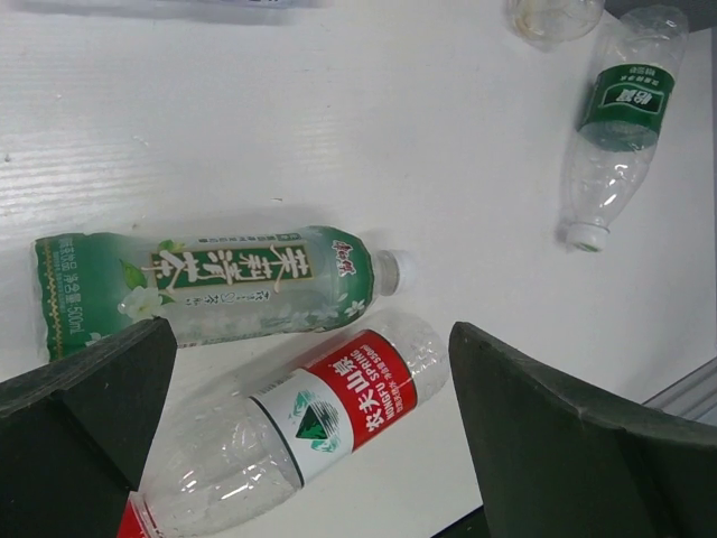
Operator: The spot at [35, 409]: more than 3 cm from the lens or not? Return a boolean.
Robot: true
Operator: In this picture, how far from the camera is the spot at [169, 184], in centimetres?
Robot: I'd say 27.8 cm.
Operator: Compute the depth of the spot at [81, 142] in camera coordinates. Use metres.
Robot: Looks like 0.251 m.
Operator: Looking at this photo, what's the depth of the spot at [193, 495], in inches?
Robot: Depth: 9.9 in.
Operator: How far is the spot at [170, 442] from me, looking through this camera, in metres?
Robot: 0.288 m or so.
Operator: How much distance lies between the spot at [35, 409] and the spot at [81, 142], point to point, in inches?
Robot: Close to 8.6 in.
